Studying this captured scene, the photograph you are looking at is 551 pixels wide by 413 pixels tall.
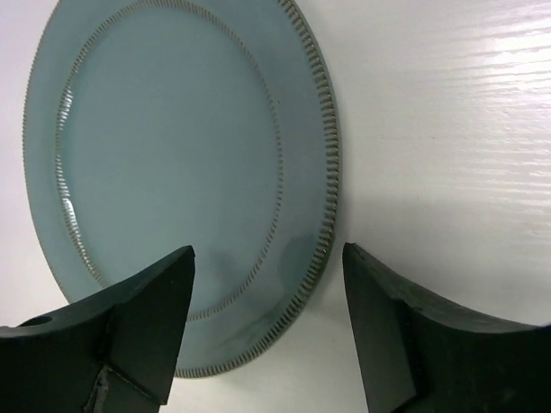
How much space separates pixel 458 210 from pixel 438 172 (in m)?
0.015

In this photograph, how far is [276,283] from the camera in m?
0.157

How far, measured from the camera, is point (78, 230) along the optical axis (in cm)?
23.2

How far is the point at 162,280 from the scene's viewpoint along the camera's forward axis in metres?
0.111

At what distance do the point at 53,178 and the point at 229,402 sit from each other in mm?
187

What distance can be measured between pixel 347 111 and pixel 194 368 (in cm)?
14.9

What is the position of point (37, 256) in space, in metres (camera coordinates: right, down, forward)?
(-0.178, 0.038, 0.265)

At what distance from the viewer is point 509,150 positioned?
0.112m

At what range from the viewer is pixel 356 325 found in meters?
0.125

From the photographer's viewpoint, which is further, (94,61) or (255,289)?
(94,61)

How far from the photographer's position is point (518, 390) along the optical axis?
1.74 inches

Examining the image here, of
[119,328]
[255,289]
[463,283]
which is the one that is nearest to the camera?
[119,328]

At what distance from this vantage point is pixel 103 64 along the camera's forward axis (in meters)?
0.209

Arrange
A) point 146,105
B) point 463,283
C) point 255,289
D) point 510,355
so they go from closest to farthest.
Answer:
1. point 510,355
2. point 463,283
3. point 255,289
4. point 146,105

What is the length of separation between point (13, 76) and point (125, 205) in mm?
157

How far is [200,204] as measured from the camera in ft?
0.584

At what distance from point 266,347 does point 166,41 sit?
160mm

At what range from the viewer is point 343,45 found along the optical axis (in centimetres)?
13.7

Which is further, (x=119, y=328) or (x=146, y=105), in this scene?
(x=146, y=105)

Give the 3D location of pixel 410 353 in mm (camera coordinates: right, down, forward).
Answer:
(28, 30, 72)

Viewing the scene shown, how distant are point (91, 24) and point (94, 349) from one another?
21.2 centimetres

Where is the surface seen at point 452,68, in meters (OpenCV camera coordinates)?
(0.060, -0.047, 0.119)

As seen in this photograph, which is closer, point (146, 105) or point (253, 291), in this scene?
point (253, 291)
